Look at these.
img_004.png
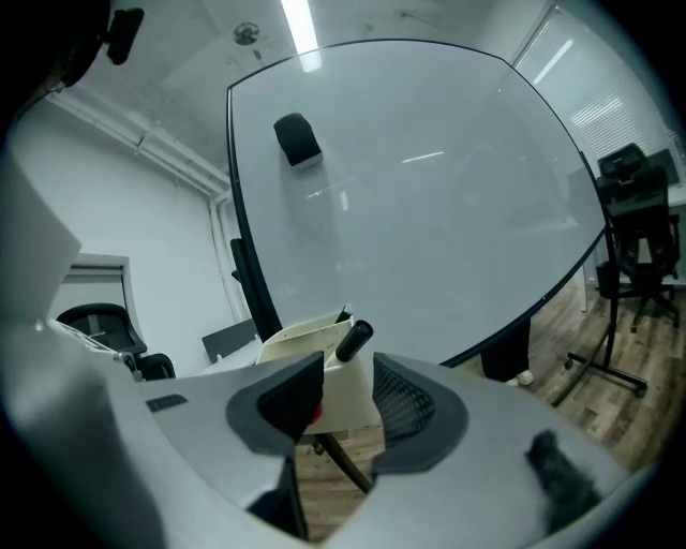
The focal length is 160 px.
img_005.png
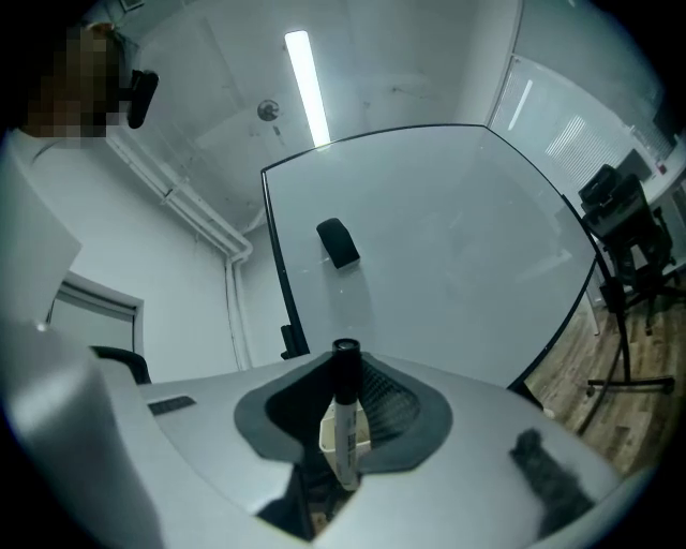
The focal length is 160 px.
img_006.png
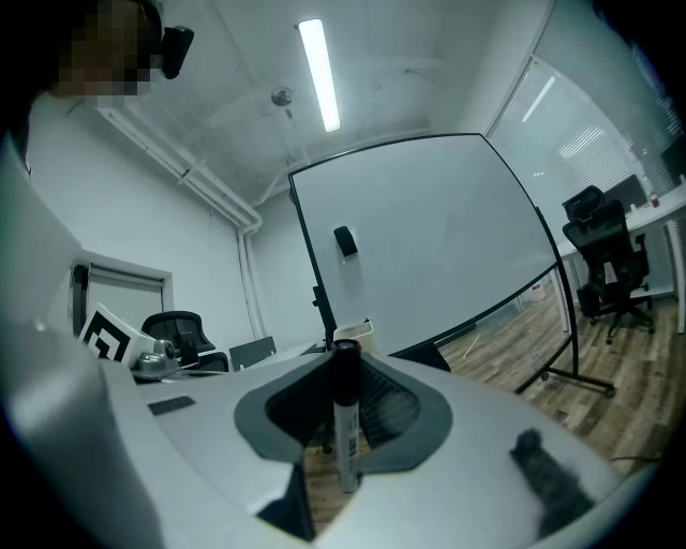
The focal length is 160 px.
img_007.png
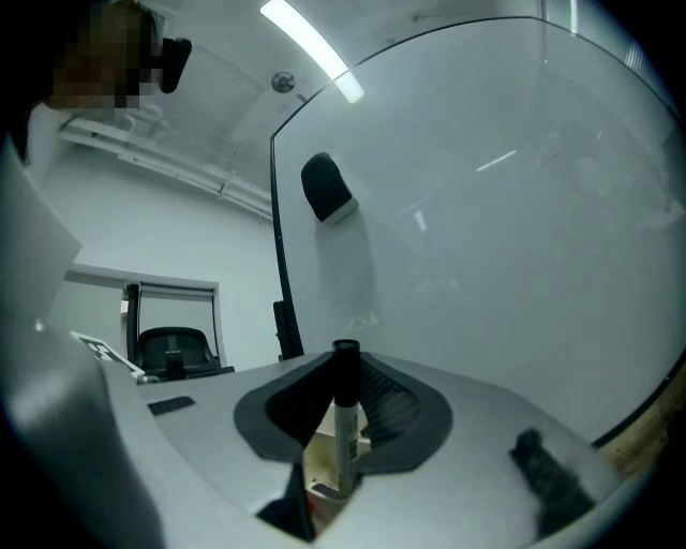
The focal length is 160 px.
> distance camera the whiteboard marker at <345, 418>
Approximately 97 millimetres.
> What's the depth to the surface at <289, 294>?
Approximately 248 millimetres.
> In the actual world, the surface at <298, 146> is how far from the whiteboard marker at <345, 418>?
Approximately 469 millimetres.
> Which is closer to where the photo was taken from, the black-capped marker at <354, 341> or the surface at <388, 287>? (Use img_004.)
The black-capped marker at <354, 341>.
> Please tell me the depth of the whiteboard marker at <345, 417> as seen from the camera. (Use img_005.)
Approximately 95 millimetres.
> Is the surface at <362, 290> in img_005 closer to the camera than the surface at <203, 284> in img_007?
Yes.
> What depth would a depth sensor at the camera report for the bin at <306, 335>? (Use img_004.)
Approximately 184 millimetres.
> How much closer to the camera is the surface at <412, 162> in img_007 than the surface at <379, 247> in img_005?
177 millimetres.
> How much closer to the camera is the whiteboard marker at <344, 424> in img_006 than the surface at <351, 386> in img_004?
32 millimetres.
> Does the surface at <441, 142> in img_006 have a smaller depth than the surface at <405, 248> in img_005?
No.
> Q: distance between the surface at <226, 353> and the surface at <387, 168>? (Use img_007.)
Approximately 1692 millimetres.
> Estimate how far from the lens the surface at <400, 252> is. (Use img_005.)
Approximately 329 millimetres.
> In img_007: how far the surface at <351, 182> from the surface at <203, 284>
Approximately 1731 millimetres.
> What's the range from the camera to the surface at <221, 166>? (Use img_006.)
Approximately 1859 millimetres.
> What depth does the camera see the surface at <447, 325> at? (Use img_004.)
Approximately 218 millimetres.
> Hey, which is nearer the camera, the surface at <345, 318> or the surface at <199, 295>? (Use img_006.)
The surface at <345, 318>.
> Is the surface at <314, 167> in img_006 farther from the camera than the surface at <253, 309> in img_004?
Yes.
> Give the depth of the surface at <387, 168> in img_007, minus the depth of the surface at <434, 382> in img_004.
118 millimetres.
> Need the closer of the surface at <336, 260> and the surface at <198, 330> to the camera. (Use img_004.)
The surface at <336, 260>.
